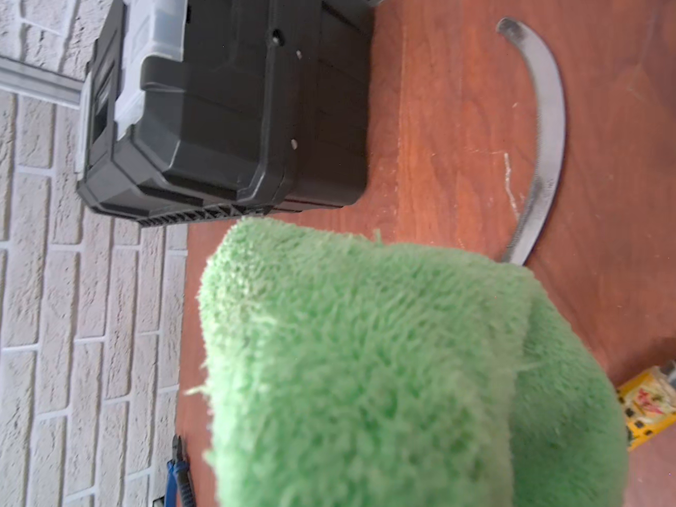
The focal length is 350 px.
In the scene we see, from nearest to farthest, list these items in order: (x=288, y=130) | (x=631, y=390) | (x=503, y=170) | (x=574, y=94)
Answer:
(x=631, y=390), (x=574, y=94), (x=503, y=170), (x=288, y=130)

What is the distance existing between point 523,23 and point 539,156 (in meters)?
0.086

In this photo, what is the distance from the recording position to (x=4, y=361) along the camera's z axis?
1.981 ft

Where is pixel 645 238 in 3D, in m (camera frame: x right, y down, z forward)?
(0.158, -0.007, 0.168)

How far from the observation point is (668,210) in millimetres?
161

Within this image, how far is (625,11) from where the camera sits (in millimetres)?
176

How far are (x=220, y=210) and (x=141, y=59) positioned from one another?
116 mm

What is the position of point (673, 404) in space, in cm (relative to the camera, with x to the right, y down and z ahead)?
(15.0, 6.3, 14.7)

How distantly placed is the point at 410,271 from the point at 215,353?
3.6 cm

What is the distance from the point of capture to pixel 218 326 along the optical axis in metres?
0.063

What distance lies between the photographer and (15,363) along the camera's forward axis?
0.613 metres

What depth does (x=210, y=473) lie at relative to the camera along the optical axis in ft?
1.754

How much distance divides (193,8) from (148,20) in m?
0.027

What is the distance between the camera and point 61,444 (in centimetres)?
65.5

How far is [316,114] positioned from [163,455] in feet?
2.536

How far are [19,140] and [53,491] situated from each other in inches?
21.99

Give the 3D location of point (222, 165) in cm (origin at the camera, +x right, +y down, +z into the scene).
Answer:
(-7.5, -5.4, 23.7)

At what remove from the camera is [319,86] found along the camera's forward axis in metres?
0.279

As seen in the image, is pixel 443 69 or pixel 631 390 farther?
pixel 443 69

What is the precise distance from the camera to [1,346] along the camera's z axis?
1.971ft

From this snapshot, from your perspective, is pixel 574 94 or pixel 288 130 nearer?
pixel 574 94

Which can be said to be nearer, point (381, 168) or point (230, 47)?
point (230, 47)

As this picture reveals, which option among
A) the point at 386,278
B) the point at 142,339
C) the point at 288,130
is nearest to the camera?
the point at 386,278
